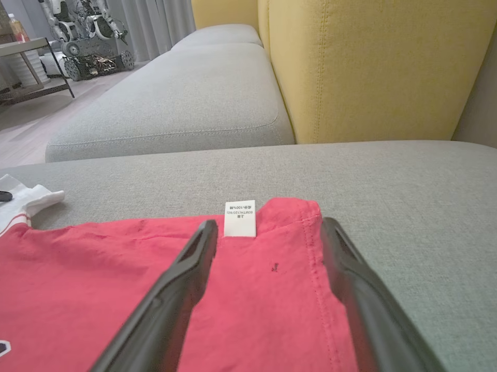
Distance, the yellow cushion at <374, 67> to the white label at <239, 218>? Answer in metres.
I get 0.362 metres.
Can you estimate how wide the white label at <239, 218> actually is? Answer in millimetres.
Around 26 millimetres across.
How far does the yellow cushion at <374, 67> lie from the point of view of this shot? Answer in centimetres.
The depth is 40.7 centimetres.
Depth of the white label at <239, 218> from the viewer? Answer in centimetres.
Looks like 21.3 centimetres.
